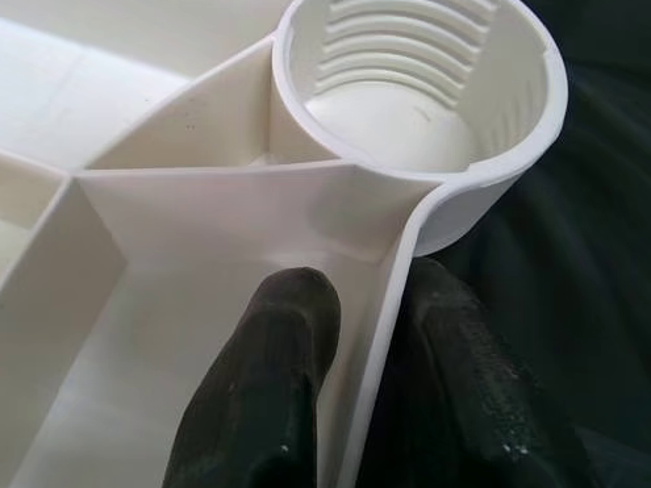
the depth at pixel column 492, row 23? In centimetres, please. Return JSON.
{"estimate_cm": 12.9}
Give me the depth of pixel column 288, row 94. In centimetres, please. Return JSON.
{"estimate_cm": 10.9}
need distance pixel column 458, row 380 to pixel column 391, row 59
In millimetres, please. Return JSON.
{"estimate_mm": 107}
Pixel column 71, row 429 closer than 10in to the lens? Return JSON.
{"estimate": true}
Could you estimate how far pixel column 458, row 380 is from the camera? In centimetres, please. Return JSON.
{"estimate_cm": 6.4}
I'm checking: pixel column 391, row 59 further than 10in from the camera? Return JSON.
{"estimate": false}
